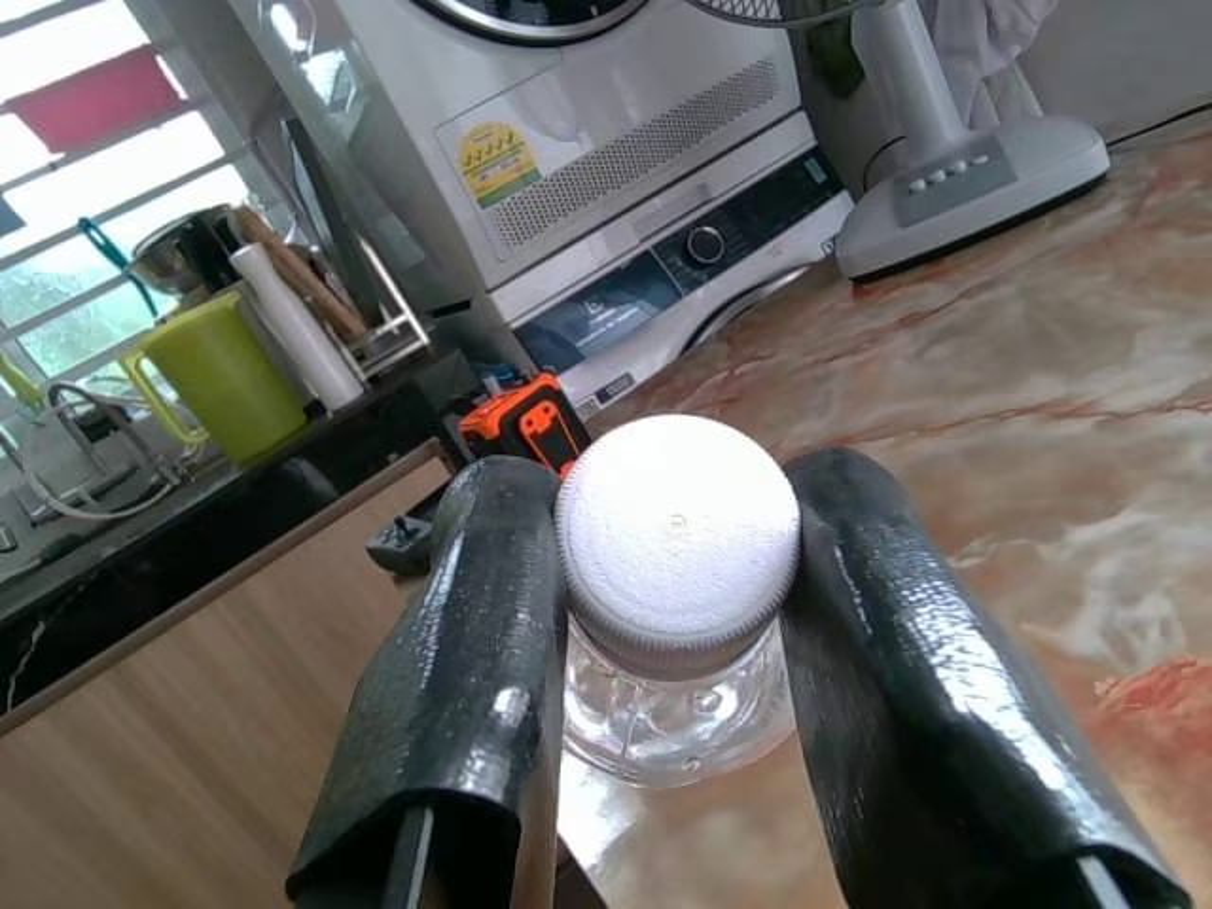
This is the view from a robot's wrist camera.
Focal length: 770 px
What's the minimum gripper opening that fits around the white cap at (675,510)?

Around 2.7cm.

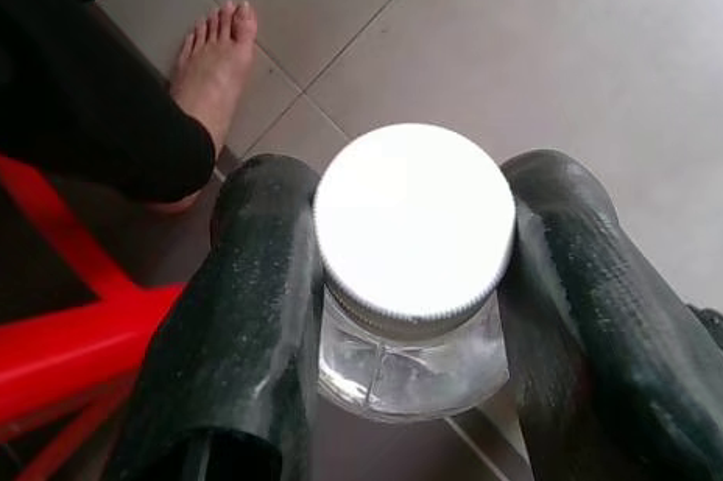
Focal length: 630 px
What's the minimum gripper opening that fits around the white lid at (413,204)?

Around 2.6cm.

